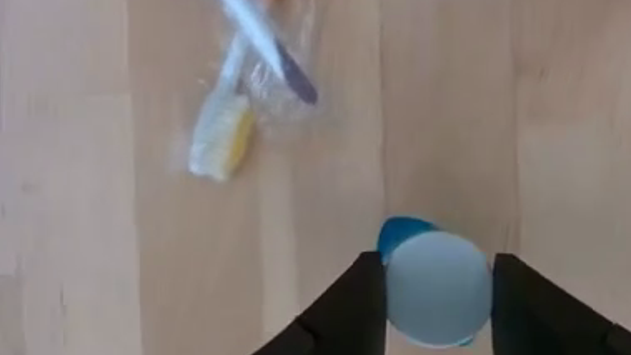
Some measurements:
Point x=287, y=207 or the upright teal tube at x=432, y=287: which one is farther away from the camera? point x=287, y=207
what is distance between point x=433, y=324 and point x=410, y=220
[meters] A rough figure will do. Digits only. 0.08
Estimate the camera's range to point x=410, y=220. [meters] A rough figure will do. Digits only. 0.18
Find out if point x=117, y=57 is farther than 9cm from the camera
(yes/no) yes
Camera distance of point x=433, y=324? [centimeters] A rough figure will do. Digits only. 10
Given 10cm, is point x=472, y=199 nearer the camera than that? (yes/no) no
